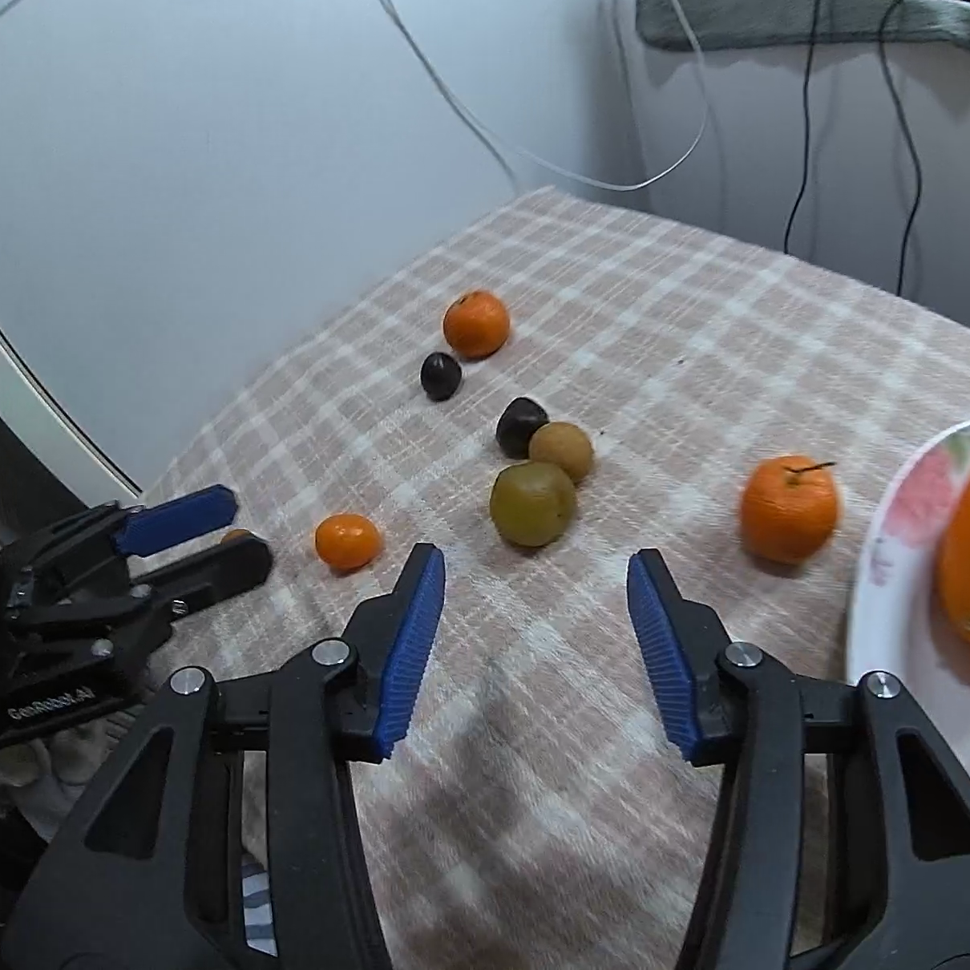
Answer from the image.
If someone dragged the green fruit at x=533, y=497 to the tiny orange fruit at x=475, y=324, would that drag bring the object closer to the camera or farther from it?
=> farther
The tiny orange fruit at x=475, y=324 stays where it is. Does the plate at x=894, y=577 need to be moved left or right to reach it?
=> left
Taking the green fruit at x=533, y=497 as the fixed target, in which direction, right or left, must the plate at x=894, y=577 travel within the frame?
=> left
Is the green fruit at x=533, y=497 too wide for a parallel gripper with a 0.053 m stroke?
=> no
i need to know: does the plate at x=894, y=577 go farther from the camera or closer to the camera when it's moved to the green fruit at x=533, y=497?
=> farther
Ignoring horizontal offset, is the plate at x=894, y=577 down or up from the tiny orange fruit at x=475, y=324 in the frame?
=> down
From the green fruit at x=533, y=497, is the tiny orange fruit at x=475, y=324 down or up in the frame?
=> up
